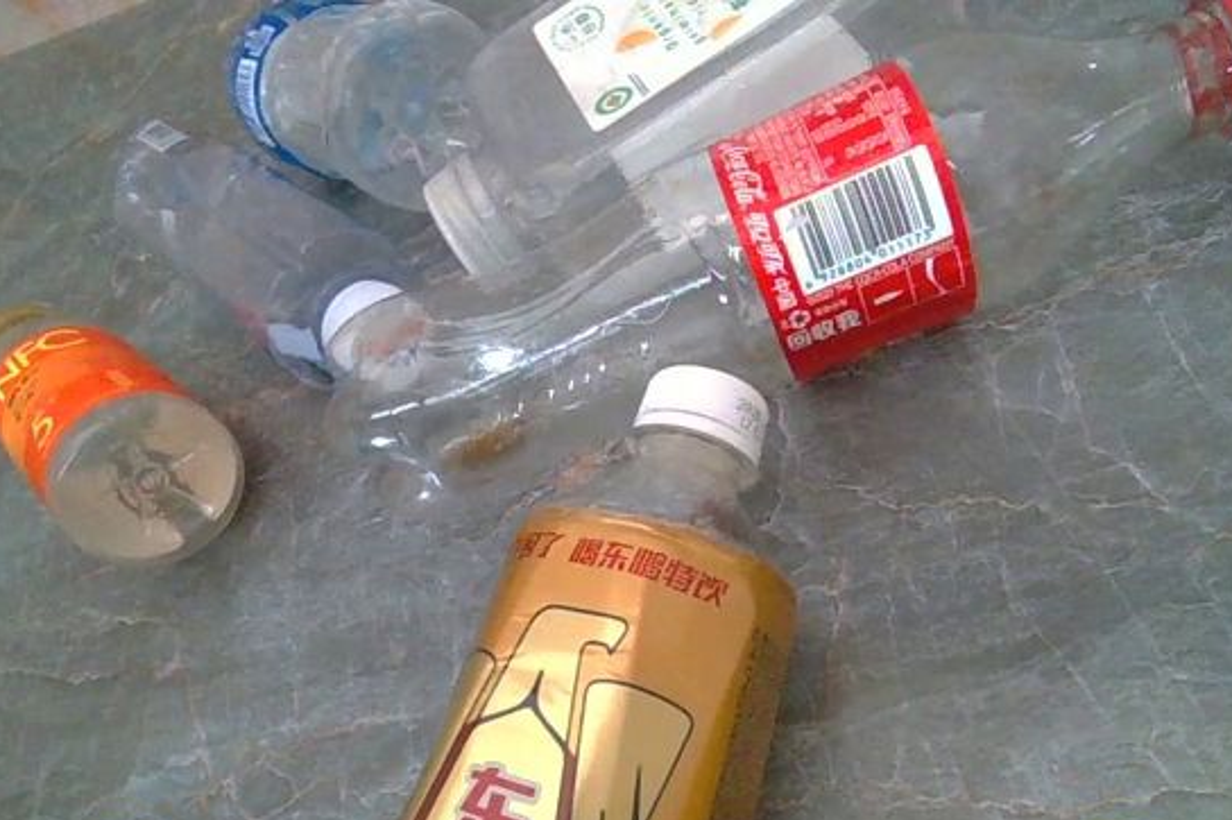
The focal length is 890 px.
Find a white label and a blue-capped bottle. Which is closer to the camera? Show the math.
White label: pixel (882, 214), depth ≈ 18.8 cm
Blue-capped bottle: pixel (352, 89), depth ≈ 27.4 cm
Comparison: 18.8 < 27.4
Closer to the camera: white label
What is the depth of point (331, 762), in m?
0.26
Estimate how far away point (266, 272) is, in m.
0.28
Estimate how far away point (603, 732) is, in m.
0.16
